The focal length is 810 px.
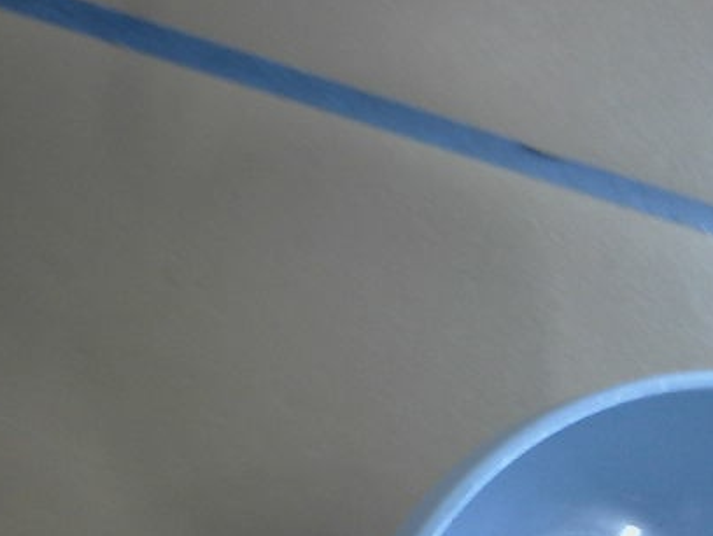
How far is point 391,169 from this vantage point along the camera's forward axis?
0.850ft

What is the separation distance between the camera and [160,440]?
0.774 ft

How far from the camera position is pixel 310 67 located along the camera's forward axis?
25.4 cm

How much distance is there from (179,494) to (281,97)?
12.4 cm

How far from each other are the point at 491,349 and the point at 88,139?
14.0 cm

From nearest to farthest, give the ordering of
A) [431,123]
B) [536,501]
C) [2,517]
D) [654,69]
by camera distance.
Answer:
[536,501]
[2,517]
[431,123]
[654,69]

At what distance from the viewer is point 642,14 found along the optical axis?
0.285 m

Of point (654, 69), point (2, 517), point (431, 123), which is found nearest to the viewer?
point (2, 517)

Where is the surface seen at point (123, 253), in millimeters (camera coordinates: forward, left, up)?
(236, 69, 4)

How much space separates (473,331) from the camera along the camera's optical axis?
0.865 feet

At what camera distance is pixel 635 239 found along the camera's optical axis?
0.278 meters

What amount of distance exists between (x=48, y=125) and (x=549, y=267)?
16.2cm

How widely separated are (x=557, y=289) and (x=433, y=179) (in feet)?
0.178

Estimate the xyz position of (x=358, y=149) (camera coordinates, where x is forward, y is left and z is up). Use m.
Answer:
(0.256, 0.000, 0.037)

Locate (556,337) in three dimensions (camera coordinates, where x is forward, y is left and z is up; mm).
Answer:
(268, -64, -22)

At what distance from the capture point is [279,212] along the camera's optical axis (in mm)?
248

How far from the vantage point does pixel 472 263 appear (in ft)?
0.868

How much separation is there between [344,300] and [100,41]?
0.348ft

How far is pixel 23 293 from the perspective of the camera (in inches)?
9.00

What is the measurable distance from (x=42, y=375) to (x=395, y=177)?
12.2 centimetres

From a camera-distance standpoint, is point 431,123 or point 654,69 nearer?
point 431,123

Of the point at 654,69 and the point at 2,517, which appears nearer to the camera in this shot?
the point at 2,517

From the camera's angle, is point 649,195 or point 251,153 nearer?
point 251,153
